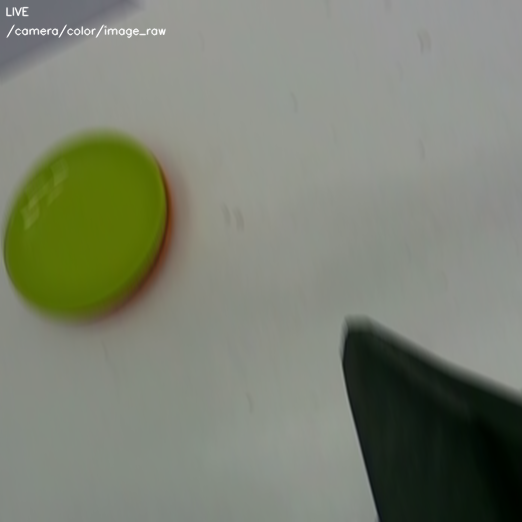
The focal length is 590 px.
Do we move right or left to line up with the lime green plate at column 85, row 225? left
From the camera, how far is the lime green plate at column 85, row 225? 0.470 metres
